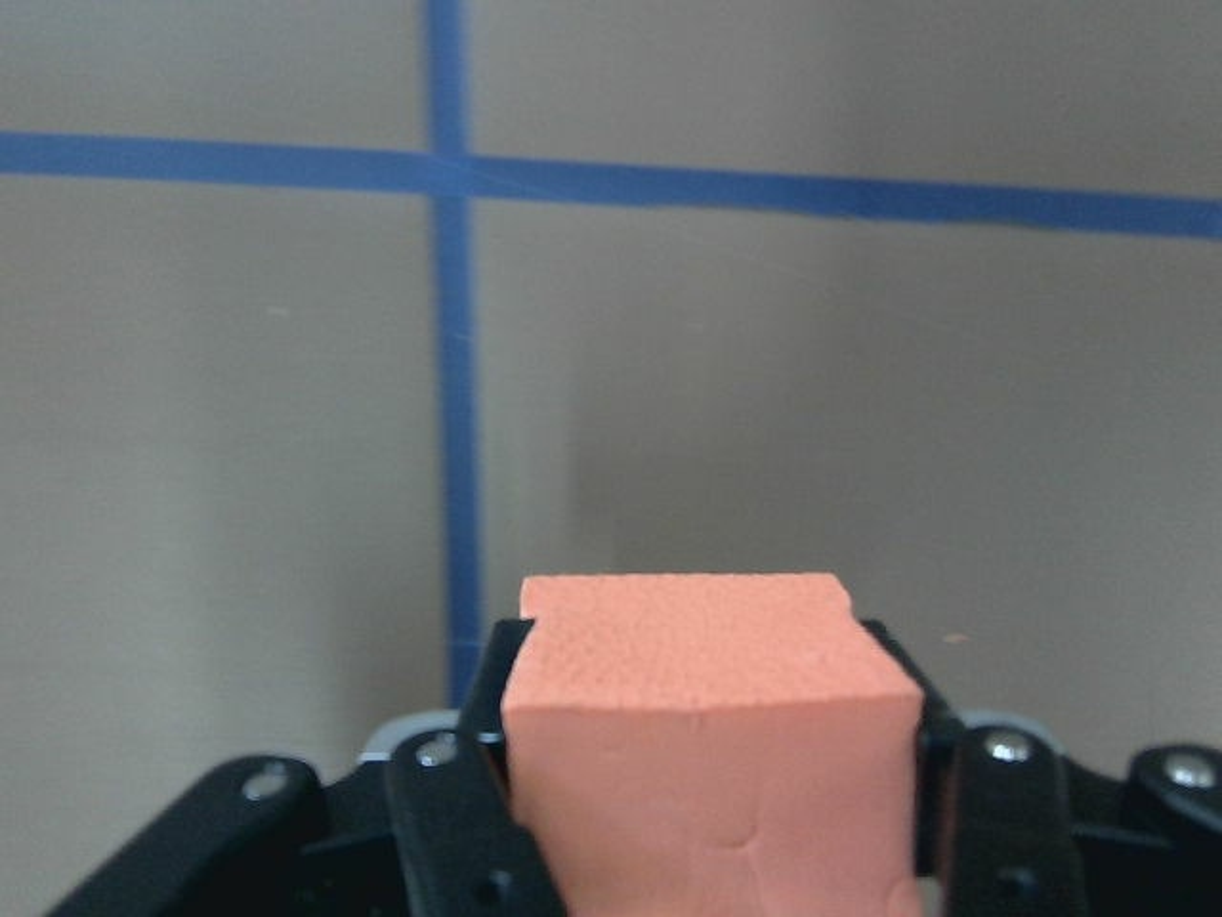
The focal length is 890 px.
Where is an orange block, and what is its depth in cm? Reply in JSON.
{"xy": [711, 730], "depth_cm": 11.6}
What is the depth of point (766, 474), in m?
0.231
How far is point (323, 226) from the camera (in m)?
0.218
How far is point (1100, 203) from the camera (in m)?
0.225
